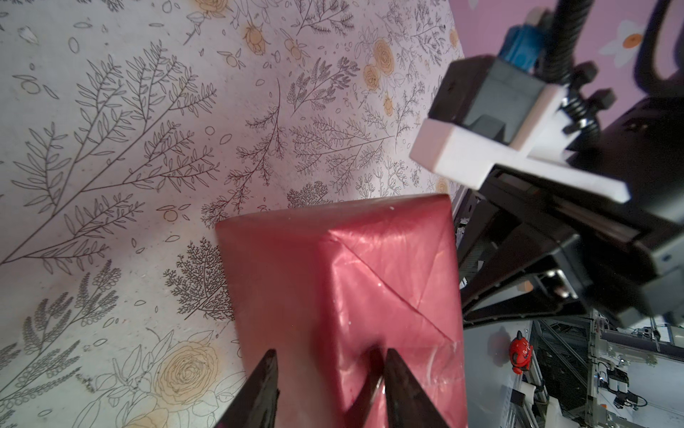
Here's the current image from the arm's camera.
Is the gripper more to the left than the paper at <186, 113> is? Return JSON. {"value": false}
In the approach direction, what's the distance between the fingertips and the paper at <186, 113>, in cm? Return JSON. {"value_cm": 11.9}
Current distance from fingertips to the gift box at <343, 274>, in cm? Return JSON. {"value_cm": 4.0}
